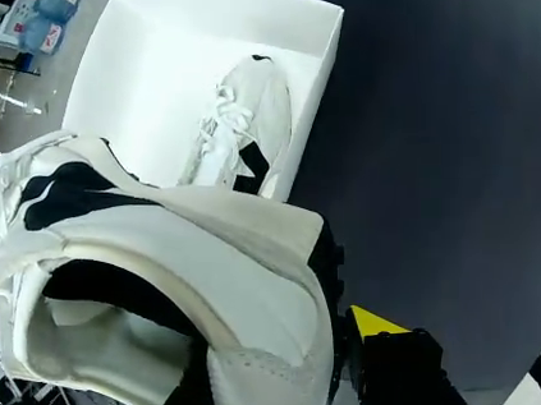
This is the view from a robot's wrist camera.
farthest of pixel [498, 303] and pixel [94, 152]: pixel [498, 303]
direct distance pixel [94, 152]–pixel [200, 9] (millimetres): 248
true distance pixel [109, 88] to pixel [252, 142] (millimetres): 252
pixel [113, 90] distance from lens (millimetres): 338
camera-to-pixel [434, 8] distance (millimetres): 284
camera range to pixel [109, 88] (millimetres): 329
depth at pixel [200, 9] (millimetres): 269
pixel [252, 142] camera distance (millimetres): 297
